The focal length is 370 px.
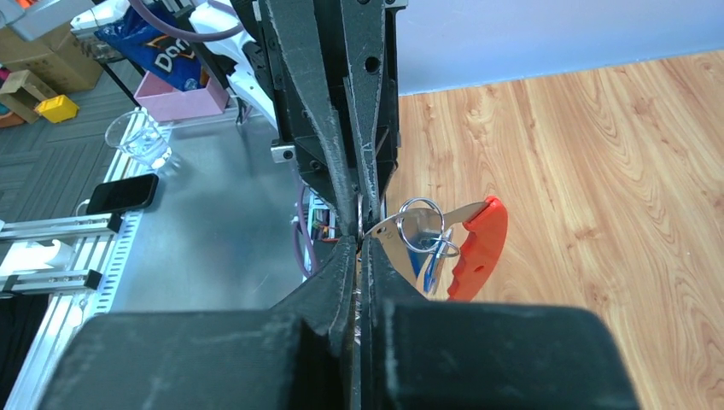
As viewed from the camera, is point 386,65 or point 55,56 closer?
point 386,65

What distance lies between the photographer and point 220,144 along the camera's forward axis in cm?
75.7

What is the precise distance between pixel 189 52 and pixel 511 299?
72.4 centimetres

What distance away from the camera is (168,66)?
2.302ft

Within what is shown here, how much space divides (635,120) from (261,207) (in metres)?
0.64

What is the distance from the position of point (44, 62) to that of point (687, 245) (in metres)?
3.32

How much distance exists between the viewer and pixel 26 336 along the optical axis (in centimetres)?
69.6

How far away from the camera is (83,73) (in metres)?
2.52

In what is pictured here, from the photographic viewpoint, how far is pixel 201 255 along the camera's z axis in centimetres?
62.6

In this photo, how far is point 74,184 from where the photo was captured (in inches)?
82.02

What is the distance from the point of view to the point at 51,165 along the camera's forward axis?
222.0 cm

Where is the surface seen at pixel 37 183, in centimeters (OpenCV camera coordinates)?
(-191.1, -11.7, 216.2)

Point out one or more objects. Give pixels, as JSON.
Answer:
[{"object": "blue key", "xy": [430, 272]}, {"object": "keyring", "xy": [401, 233]}]

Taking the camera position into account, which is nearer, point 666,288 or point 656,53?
point 666,288

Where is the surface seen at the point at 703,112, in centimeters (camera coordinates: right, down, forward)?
(54.3, -14.2, 57.2)

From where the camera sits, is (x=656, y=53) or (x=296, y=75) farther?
(x=656, y=53)

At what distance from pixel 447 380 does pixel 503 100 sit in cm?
71.5

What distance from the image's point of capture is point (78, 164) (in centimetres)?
216.8
